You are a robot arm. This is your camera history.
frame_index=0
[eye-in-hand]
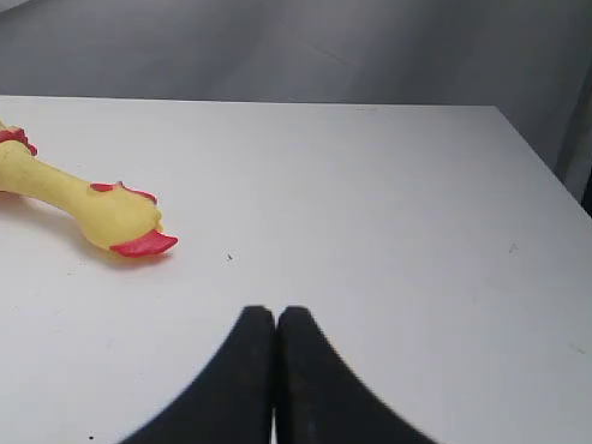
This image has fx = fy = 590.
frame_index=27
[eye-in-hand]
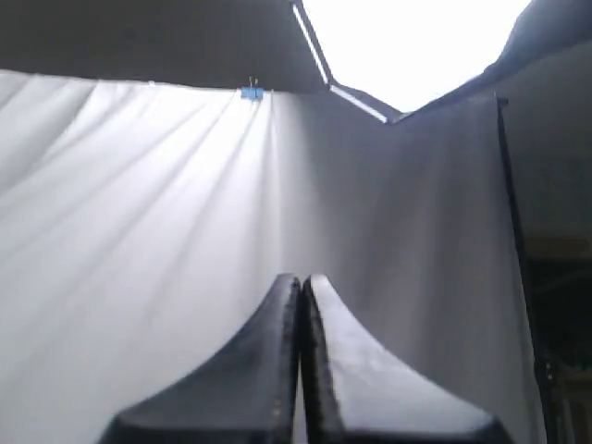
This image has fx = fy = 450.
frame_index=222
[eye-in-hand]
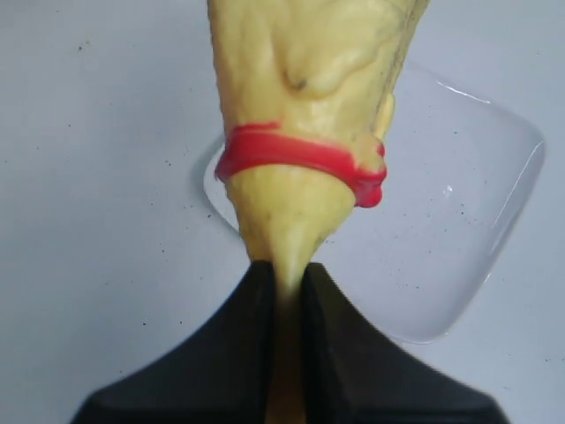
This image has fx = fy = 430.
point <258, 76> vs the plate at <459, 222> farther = The plate at <459, 222>
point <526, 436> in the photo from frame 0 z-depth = 0.328 m
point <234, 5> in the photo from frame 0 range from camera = 0.825 m
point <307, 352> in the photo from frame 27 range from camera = 0.099 m
